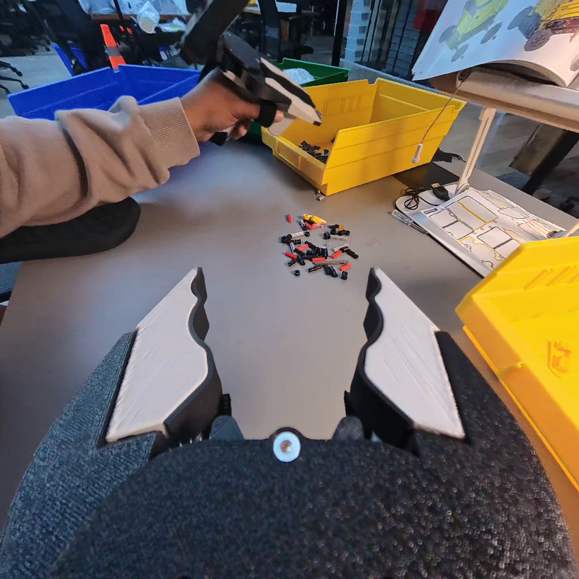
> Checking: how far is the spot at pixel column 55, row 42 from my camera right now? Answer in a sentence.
I'd say 301.8 centimeters.
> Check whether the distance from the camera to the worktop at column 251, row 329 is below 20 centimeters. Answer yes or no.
no
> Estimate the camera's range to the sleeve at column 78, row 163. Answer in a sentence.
The depth is 28.5 centimeters.
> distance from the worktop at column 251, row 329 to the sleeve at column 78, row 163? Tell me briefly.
Estimated: 28.4 centimeters.
